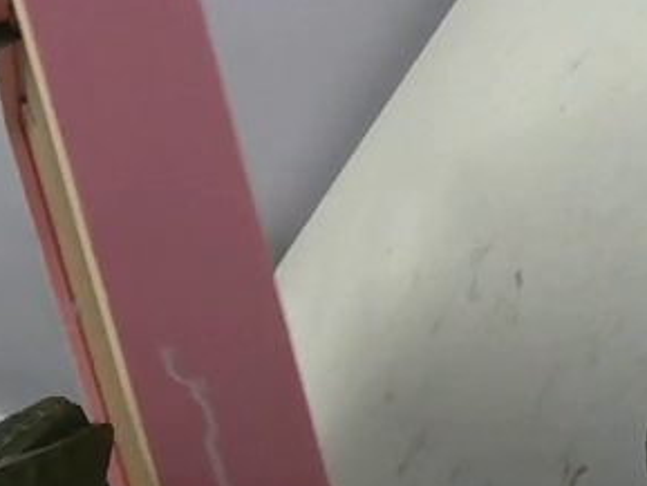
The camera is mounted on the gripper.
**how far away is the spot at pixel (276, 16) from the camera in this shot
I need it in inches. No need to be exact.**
32

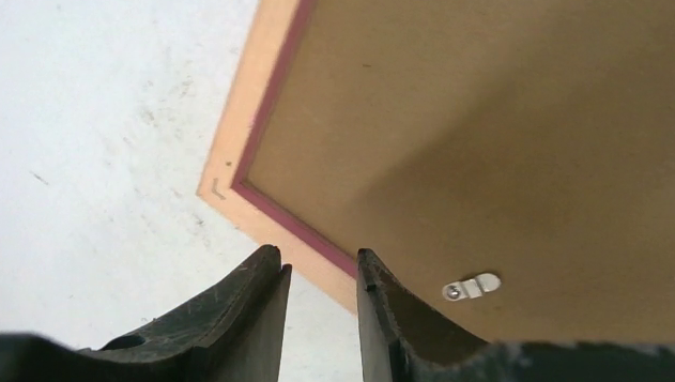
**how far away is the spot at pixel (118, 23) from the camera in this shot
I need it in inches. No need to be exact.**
9

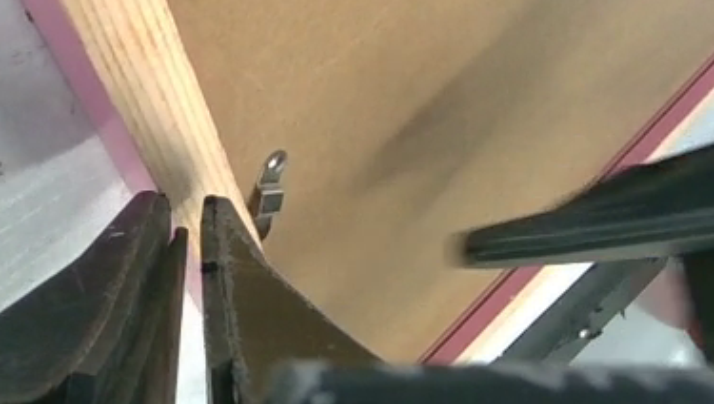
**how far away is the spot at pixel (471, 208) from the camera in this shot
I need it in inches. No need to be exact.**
12

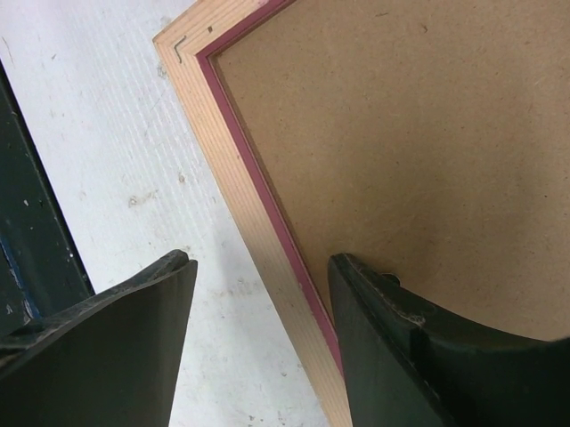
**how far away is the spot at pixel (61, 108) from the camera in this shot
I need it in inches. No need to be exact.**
8

